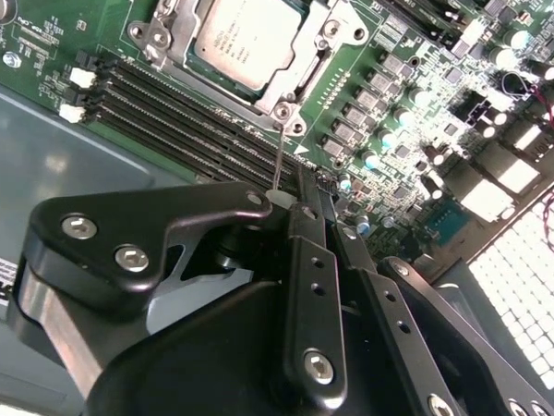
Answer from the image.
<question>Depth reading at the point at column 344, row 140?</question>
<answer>Estimated at 7.8 inches.</answer>
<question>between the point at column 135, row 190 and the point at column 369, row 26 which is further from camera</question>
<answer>The point at column 369, row 26 is the more distant one.</answer>
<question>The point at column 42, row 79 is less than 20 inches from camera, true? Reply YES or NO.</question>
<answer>YES</answer>
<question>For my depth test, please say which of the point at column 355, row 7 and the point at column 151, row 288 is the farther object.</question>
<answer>The point at column 355, row 7, by depth.</answer>
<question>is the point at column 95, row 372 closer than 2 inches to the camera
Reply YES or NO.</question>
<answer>NO</answer>
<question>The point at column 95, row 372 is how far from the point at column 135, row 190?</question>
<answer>Roughly 1.7 inches in a straight line.</answer>
